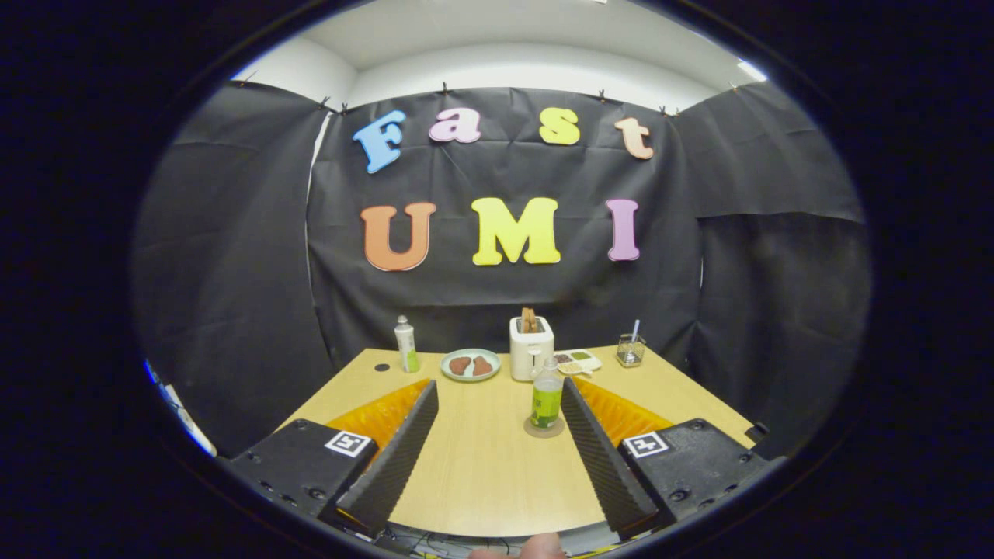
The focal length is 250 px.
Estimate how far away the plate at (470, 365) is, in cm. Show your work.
Actual span ≈ 19.5 cm
Edges: (439, 365), (500, 365)
Span in the image = 500 − 439 = 61 px
Depth = focal length × actual span / span in the image = 250 × 19.5 / 61 = 79.9 cm
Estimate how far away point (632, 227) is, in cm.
93.3
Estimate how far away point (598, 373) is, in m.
0.70
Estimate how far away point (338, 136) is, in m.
0.78
